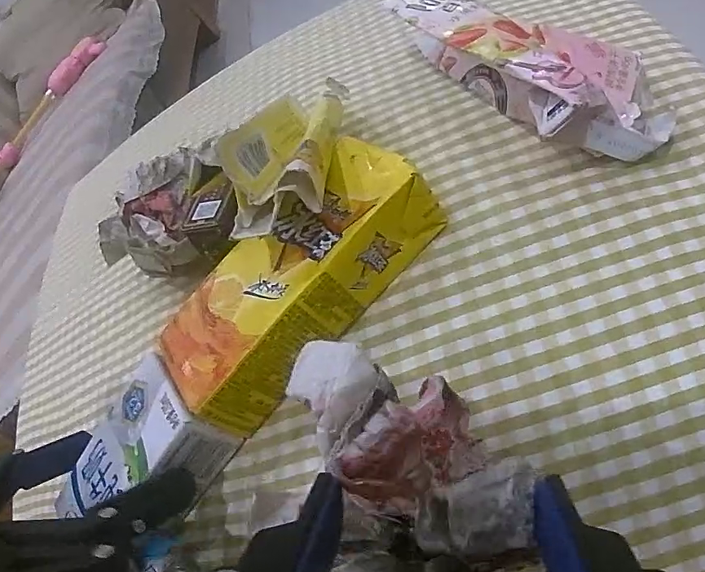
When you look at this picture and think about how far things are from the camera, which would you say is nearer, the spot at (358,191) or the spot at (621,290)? the spot at (621,290)
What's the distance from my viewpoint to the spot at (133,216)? 0.268 m
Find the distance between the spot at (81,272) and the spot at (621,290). 0.405 m
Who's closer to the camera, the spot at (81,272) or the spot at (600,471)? the spot at (600,471)
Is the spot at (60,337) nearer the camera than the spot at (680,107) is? no
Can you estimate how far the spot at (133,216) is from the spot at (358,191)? 0.139 m
